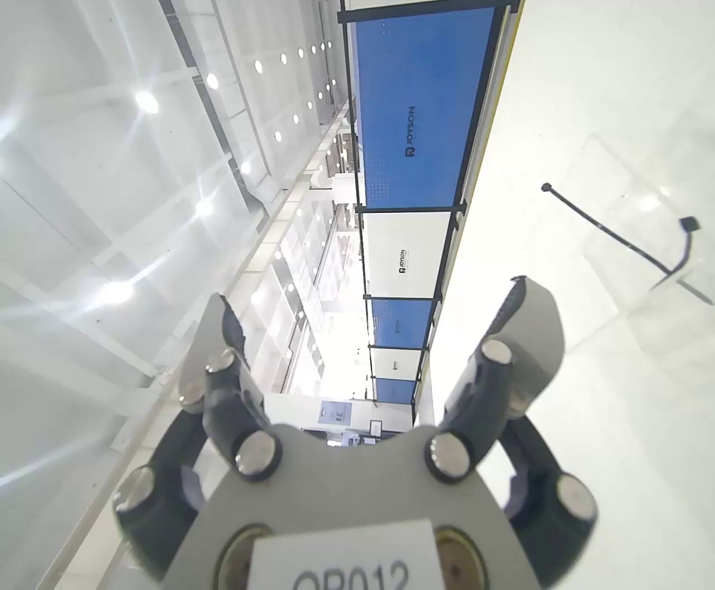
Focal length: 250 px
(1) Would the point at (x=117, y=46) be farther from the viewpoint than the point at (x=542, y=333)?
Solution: yes
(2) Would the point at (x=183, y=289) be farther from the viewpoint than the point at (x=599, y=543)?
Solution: yes
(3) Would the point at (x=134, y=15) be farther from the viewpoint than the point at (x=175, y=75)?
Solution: no
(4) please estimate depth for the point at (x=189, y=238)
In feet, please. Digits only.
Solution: 10.5
